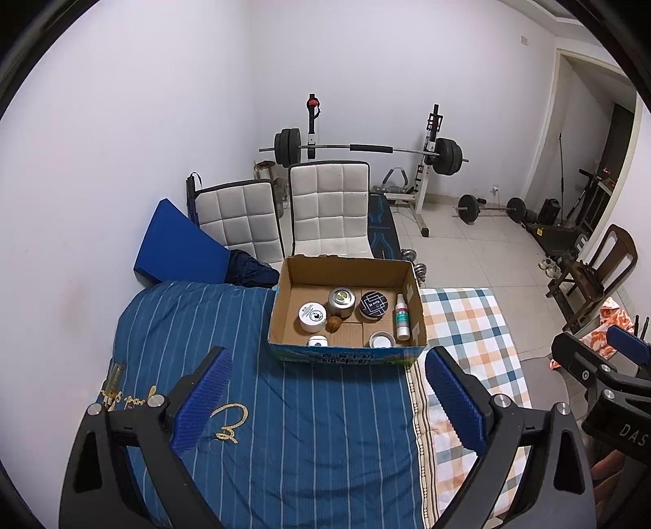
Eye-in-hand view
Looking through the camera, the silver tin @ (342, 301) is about 59.7cm away.
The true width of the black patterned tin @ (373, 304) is 7.2cm.
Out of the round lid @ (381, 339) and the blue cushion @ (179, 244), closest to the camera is the round lid.
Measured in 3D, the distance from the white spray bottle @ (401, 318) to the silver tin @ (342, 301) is 15.0cm.
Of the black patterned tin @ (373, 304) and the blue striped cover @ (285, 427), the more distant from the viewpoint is the black patterned tin.
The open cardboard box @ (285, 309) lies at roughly 60.9cm from the camera.
